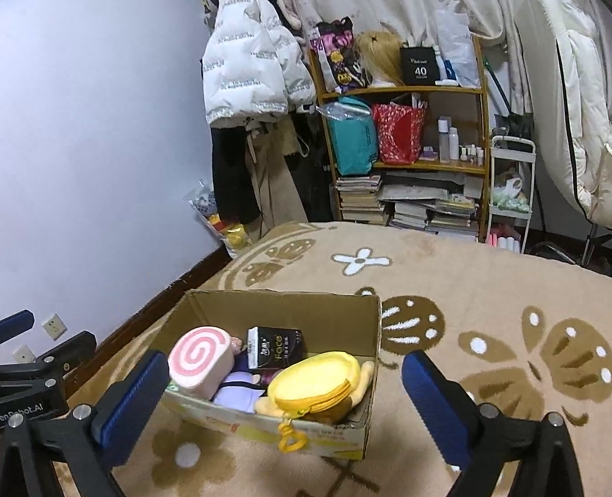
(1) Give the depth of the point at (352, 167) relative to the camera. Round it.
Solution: around 114 centimetres
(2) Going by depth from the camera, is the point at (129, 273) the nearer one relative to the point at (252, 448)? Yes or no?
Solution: no
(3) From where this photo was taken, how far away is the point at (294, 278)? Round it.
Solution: around 50 centimetres
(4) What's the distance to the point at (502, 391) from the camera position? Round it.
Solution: around 24 centimetres
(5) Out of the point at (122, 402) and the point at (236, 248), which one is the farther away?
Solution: the point at (236, 248)
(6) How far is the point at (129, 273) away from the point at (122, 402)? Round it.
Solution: around 123 centimetres
